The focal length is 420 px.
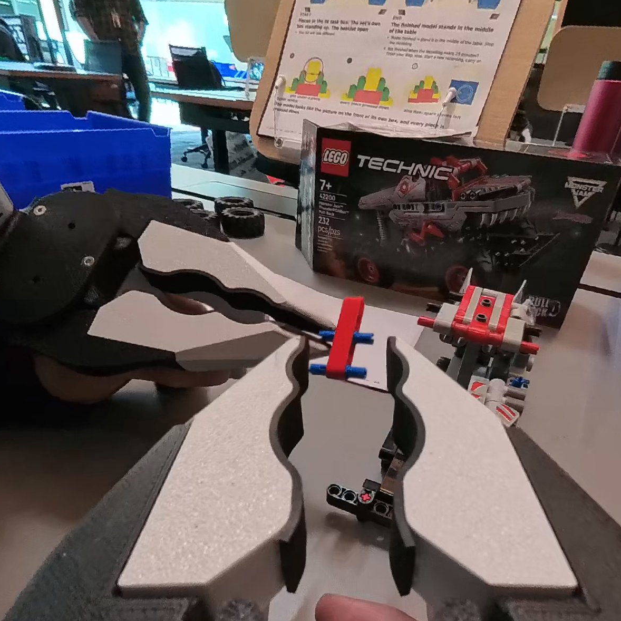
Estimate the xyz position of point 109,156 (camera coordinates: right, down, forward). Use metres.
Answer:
(-0.251, -0.186, 0.618)

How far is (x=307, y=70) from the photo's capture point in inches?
23.61

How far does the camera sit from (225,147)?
2.749 metres

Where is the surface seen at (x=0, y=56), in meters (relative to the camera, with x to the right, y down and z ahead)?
(-2.529, -2.026, 4.240)

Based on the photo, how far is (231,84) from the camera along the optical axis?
4.976 meters

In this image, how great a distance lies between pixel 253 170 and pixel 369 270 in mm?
2817

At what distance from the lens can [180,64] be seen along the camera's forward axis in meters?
4.515

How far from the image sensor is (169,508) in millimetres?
72

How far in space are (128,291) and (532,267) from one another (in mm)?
334

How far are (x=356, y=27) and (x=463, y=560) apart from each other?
63.2 cm

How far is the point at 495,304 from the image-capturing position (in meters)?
0.209

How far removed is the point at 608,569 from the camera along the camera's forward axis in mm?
55

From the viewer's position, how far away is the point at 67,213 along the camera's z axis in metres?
0.221

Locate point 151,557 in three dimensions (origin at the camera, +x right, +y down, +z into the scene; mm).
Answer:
(-24, 39, 63)

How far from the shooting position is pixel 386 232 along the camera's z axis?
1.415 ft
